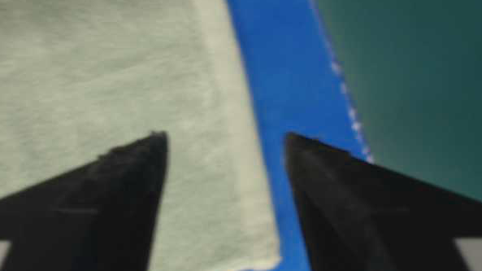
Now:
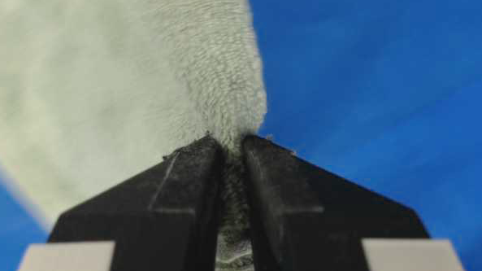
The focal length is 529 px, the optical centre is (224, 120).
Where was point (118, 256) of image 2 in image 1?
on the gripper
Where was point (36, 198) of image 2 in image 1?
out of view
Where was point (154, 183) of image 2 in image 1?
on the gripper
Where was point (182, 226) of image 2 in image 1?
on the gripper
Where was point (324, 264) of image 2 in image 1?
on the gripper
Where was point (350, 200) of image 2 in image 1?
on the gripper
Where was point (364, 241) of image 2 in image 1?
on the gripper
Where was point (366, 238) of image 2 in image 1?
on the gripper
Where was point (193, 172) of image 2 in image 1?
on the gripper
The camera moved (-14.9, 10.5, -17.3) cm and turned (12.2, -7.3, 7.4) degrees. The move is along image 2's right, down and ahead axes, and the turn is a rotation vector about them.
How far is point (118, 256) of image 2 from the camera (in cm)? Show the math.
In image 1: it moves with the camera, so can't triangulate
Depth ≈ 7.8 cm
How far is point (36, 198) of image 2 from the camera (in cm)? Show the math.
In image 1: out of view, so can't triangulate
Depth ≈ 39.5 cm
